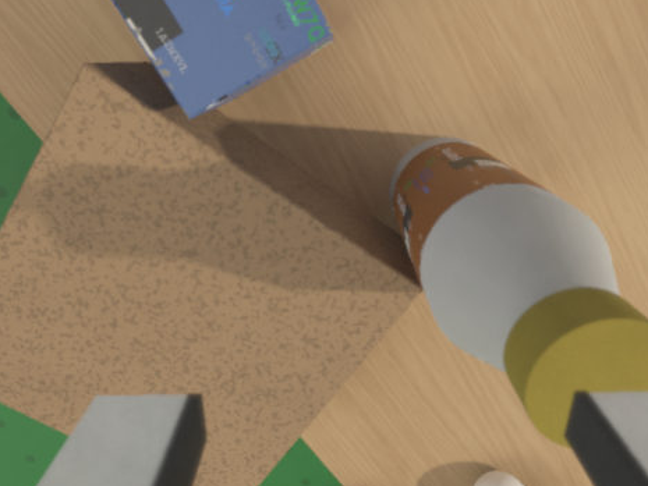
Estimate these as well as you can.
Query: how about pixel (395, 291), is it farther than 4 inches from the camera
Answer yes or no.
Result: yes
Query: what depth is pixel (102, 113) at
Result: Pixel (102, 113) sits about 164 millimetres away.
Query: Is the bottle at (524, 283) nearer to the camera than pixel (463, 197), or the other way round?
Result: It's the bottle at (524, 283).
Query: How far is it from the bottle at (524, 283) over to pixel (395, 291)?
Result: roughly 80 millimetres
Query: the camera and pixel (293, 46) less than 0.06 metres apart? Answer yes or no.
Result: no
